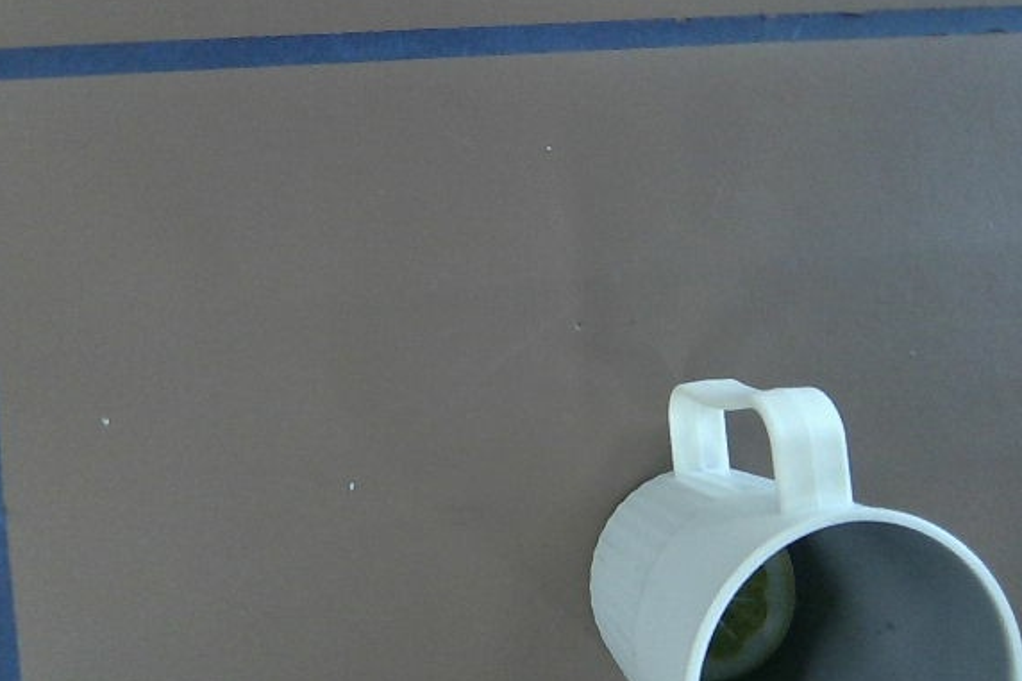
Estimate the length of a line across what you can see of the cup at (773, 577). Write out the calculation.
True span ~ 10.8 cm
Opposite edges: (592, 577), (992, 577)
Span in pixels = 992 - 592 = 400 px
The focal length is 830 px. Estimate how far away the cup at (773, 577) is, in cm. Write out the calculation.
Depth = focal length * true span / span in pixels = 830 * 10.8 / 400 = 22.4 cm
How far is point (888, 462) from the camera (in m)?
0.291
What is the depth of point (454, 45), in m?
0.274
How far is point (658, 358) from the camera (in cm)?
28.1
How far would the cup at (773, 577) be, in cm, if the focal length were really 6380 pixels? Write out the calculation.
Depth = focal length * true span / span in pixels = 6380 * 10.8 / 400 = 172.3 cm
